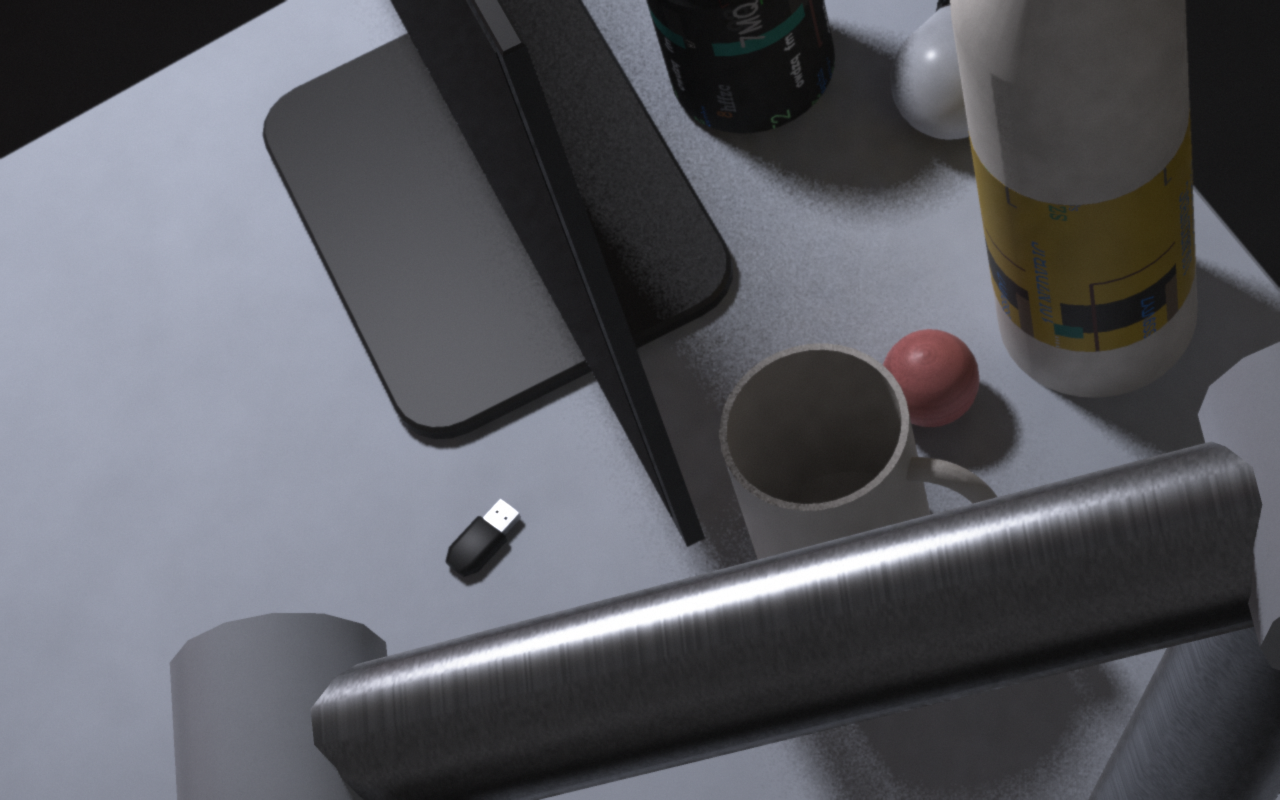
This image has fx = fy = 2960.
<question>is the ball at <934, 376> further away than 2.4 m from cam
A) Yes
B) No</question>
<answer>B)</answer>
<question>the depth at the plug at <481, 539>?
A) 1.31 m
B) 3.27 m
C) 5.17 m
D) 2.07 m</question>
<answer>A)</answer>
<question>If I'm looking through this camera, how far away is the mug at <827, 450>?
A) 1.28 m
B) 0.69 m</question>
<answer>A)</answer>
<question>What's the z-distance of point <485, 295> from the camera?
A) 1.37 m
B) 0.60 m
C) 2.07 m
D) 0.90 m</question>
<answer>A)</answer>
<question>If you measured from the camera, how much farther would the monitor at <454, 241> be than point <785, 565>?
A) 0.18 m
B) 0.63 m
C) 0.09 m
D) 0.33 m</question>
<answer>B)</answer>
<question>Which is farther away in this picture, point <1101, 757> or point <202, 696>?
A) point <202, 696>
B) point <1101, 757></question>
<answer>B)</answer>
<question>What's the camera depth reading for point <591, 75>?
A) 1.42 m
B) 2.09 m</question>
<answer>A)</answer>
